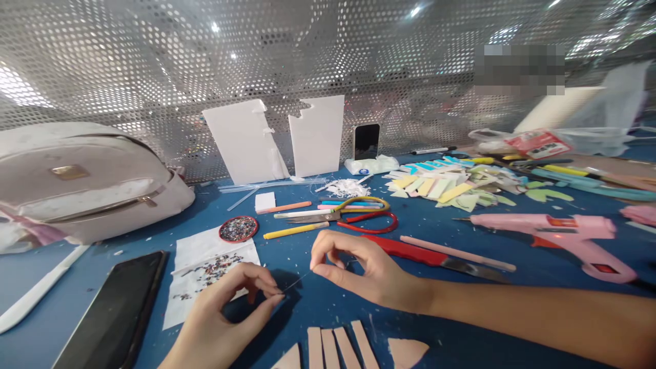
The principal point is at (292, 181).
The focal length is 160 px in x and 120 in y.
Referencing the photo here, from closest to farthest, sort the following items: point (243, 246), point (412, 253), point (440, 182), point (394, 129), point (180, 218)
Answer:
1. point (412, 253)
2. point (243, 246)
3. point (440, 182)
4. point (180, 218)
5. point (394, 129)

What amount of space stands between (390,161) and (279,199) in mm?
338

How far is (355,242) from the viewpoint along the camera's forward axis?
0.559ft

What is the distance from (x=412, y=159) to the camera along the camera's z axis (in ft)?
1.647

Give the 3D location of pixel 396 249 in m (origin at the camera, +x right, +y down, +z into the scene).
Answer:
(0.154, 0.133, 0.236)

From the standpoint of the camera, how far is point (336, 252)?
210 mm

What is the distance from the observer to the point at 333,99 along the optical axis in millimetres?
375

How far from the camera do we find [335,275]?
157 mm

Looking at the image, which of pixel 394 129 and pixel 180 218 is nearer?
pixel 180 218

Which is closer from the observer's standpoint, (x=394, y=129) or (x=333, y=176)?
(x=333, y=176)

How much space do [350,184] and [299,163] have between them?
0.501 ft

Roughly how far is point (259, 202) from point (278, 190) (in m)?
0.066

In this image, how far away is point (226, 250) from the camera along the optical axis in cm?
27.4

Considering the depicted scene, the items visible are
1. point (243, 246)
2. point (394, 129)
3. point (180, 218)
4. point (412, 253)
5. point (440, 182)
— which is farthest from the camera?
point (394, 129)

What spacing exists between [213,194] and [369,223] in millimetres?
396

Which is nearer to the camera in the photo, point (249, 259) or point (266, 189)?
point (249, 259)

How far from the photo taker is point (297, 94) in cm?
43.4

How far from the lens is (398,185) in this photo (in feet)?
1.213

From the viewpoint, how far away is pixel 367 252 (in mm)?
164

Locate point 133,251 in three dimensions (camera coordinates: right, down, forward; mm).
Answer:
(-296, 171, 294)

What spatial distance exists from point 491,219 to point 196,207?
565mm

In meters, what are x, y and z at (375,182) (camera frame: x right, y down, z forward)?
(0.216, 0.002, 0.414)

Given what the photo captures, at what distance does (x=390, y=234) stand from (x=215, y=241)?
310 mm
